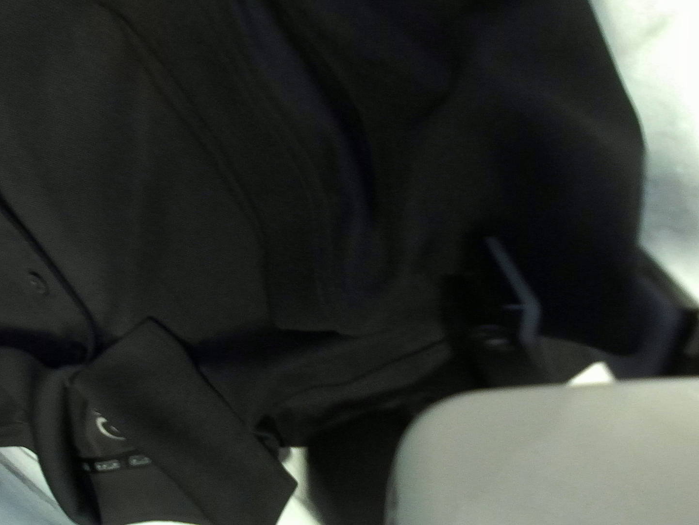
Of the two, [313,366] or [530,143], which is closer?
[530,143]

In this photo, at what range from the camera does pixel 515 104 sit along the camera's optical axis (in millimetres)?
138

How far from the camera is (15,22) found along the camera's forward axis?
7.09 inches

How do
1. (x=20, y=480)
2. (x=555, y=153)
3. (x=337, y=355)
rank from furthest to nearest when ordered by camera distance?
(x=20, y=480)
(x=337, y=355)
(x=555, y=153)

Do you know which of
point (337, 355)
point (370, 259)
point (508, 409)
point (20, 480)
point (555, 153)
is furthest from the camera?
point (20, 480)

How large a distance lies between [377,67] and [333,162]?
31mm

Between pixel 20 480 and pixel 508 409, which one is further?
pixel 20 480

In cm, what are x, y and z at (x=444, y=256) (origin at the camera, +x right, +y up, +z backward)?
(2.9, 0.2, -16.5)

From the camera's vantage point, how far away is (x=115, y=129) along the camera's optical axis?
0.626 feet

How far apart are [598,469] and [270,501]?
0.201 m

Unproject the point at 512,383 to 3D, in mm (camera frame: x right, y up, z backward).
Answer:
(30, -23, -99)

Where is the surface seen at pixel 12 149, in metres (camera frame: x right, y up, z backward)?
(-0.138, 0.046, -0.211)

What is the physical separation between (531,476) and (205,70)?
149 millimetres

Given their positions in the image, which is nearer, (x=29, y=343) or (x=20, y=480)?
(x=29, y=343)

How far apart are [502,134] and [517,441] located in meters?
0.095

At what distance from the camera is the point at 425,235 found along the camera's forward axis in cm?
16.2

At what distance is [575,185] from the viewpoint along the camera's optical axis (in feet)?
0.457

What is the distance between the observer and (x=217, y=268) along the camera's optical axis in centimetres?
20.9

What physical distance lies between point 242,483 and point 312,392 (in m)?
0.055

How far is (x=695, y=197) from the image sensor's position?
14.4 cm

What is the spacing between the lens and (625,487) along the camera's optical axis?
0.064 meters

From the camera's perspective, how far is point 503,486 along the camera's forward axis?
0.214 ft

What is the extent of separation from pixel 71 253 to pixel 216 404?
0.095 m
